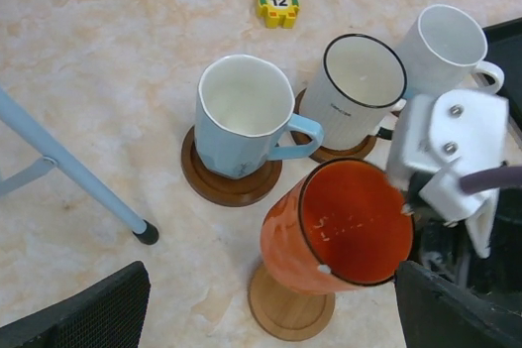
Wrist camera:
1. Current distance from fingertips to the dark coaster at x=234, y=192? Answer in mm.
roughly 304 mm
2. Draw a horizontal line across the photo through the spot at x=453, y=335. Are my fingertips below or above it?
In the photo, the fingertips are above the spot at x=453, y=335.
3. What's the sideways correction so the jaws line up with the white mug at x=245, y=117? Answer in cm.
Looks like 2.8 cm left.
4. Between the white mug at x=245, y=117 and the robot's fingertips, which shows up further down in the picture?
The robot's fingertips are further down in the picture.
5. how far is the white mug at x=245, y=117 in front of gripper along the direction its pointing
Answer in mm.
The white mug at x=245, y=117: 280 mm.
